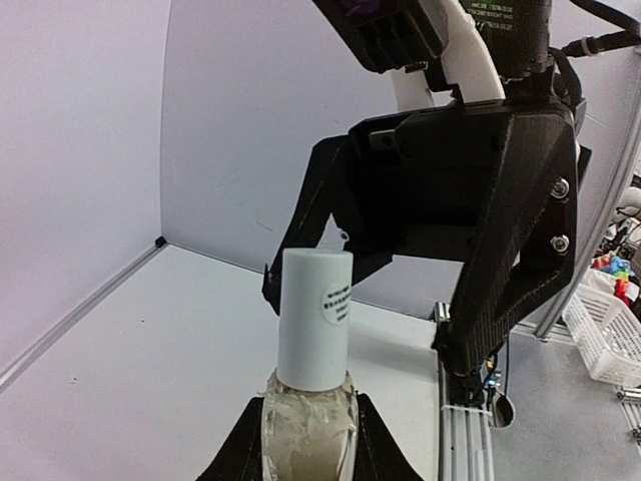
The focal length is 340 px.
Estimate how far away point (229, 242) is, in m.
0.844
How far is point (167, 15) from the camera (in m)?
0.623
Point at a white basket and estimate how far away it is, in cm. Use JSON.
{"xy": [586, 313], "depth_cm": 67.0}
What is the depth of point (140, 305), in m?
0.641
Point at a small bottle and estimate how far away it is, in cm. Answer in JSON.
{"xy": [310, 406], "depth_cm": 7.0}
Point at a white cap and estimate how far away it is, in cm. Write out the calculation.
Location: (316, 276)
Edge pixels: (280, 318), (347, 322)
Apparent size = sqrt((347 - 280)**2 + (322 - 318)**2) = 67 px
Physical size ~ 1.5 cm
Distance from the camera = focal length * physical size / apparent size = 340 * 1.5 / 67 = 7.6 cm
